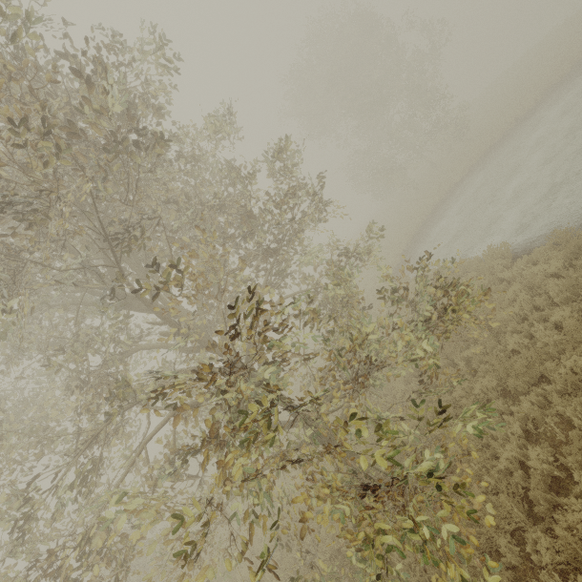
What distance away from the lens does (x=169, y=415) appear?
249 inches

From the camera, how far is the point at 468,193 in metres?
20.5

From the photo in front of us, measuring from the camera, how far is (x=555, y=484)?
5.98m

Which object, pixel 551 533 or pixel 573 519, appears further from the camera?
pixel 551 533

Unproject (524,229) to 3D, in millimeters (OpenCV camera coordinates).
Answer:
(9690, -2576, 12819)

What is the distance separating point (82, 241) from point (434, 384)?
11018 mm

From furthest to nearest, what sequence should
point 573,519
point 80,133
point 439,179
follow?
point 439,179 → point 573,519 → point 80,133

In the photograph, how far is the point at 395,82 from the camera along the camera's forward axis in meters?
26.8

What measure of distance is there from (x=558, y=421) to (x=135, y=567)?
17.2m

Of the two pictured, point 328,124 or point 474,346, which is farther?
point 328,124

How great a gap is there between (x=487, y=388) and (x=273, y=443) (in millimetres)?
7590

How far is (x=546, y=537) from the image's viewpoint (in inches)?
204

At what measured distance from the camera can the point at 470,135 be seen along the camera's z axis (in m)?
29.0

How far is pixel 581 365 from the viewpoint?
21.6 ft

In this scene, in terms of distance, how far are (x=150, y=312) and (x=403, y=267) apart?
668cm

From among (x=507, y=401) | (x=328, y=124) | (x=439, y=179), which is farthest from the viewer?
(x=328, y=124)

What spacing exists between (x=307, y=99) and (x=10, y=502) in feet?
109

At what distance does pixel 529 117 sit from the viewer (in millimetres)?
20982

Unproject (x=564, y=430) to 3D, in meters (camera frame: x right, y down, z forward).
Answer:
(5.65, 2.88, 6.47)

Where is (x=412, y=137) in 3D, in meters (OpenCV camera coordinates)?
(10.94, -13.84, 27.45)

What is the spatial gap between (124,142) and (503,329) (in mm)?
10655

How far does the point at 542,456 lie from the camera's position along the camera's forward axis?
6.09 meters

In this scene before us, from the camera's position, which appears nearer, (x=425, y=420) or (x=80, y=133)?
(x=80, y=133)
